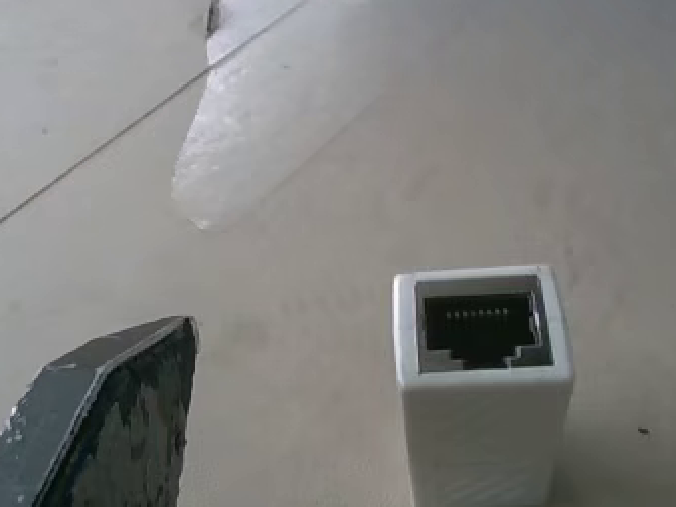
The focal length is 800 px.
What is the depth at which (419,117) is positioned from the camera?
0.184 meters

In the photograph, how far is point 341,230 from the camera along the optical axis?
0.162 meters

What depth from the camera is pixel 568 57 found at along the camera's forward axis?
192 millimetres

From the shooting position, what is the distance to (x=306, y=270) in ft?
0.512

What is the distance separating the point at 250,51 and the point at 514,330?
12.9 centimetres

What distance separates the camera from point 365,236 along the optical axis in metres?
0.161

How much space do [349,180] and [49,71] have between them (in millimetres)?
90

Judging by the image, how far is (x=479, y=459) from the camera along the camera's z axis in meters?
0.107

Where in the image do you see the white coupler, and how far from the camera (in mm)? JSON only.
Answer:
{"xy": [481, 381], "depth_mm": 95}

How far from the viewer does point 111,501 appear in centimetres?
7.1

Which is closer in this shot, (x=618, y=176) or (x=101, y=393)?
(x=101, y=393)

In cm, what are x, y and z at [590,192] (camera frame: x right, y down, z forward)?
(5.2, -1.3, 16.1)

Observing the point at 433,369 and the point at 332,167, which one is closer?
the point at 433,369

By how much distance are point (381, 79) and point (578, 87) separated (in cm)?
4.7

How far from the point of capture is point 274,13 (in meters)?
0.218

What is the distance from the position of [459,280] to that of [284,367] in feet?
0.153

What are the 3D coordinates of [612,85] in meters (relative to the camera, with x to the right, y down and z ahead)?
(0.064, -0.039, 0.183)

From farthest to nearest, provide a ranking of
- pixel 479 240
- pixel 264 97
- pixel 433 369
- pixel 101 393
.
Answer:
1. pixel 264 97
2. pixel 479 240
3. pixel 433 369
4. pixel 101 393
